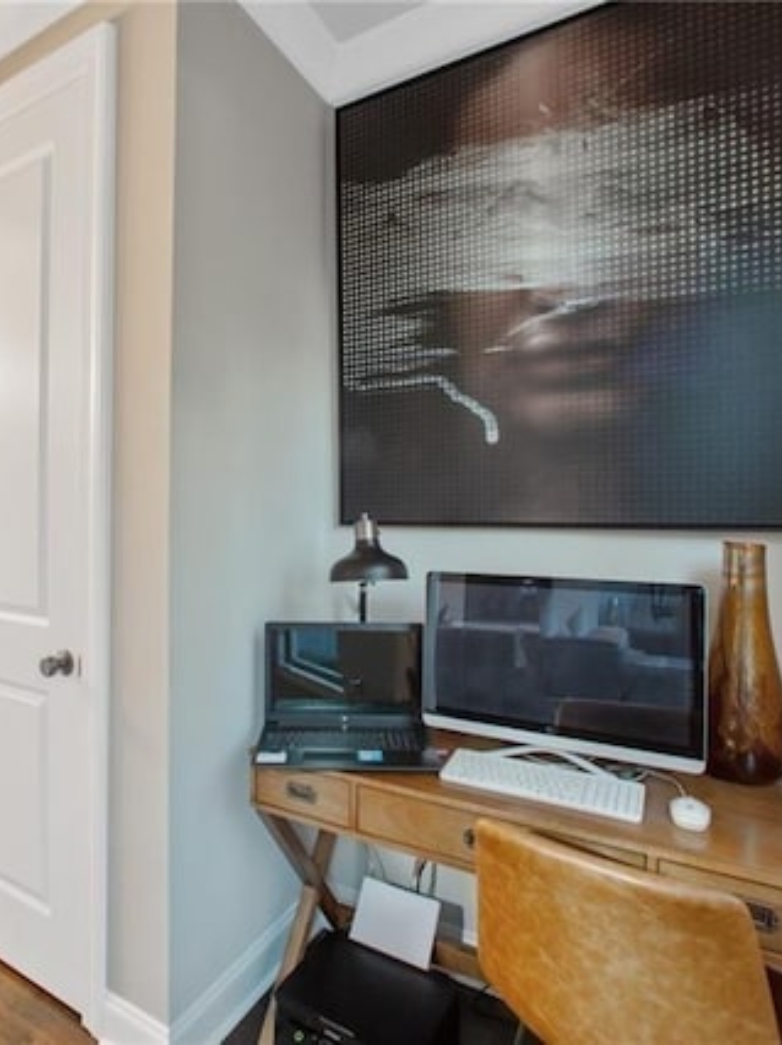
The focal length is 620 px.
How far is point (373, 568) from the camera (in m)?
1.538
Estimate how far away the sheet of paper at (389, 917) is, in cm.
171.0
